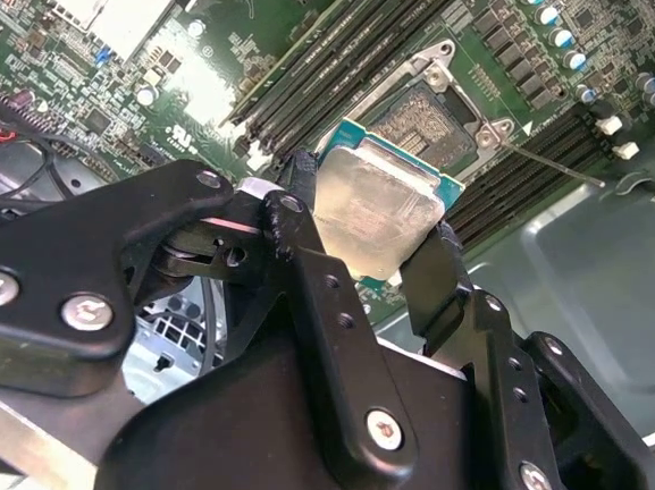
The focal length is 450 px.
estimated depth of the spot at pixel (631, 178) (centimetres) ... 24.0
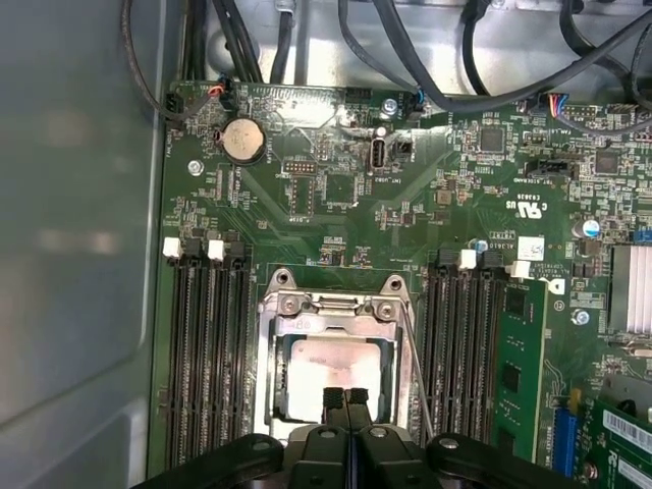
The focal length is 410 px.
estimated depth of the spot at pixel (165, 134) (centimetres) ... 20.2
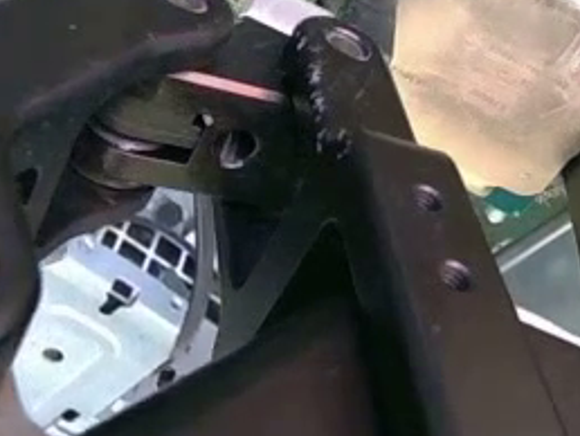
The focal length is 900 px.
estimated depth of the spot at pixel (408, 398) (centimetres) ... 6.8
